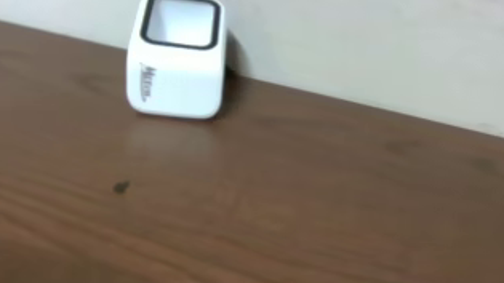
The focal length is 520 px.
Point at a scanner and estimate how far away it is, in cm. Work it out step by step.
Pixel: (180, 55)
Edge pixels: (127, 50), (227, 60)
Size in the image = √((227 − 127)² + (60 − 50)²) = 100 px
Physical size ≈ 8.9 cm
Depth = focal length × physical size / size in the image = 520 × 8.9 / 100 = 46.3 cm
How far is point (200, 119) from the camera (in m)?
0.50
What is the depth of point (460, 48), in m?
0.54
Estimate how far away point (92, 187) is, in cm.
38.4
